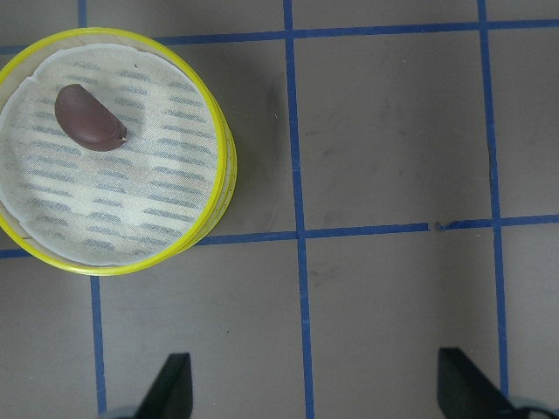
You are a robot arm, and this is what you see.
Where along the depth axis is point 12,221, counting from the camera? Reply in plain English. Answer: Looking through the camera, point 12,221 is about 36.1 cm away.
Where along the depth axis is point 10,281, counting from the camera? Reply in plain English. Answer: Looking through the camera, point 10,281 is about 46.8 cm away.
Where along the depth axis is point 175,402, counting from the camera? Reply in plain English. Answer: Looking through the camera, point 175,402 is about 12.3 cm away.
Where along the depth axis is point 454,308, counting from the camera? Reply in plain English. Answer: Looking through the camera, point 454,308 is about 48.6 cm away.
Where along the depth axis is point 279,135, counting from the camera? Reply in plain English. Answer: Looking through the camera, point 279,135 is about 47.8 cm away.
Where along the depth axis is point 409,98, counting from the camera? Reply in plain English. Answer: Looking through the camera, point 409,98 is about 48.3 cm away.
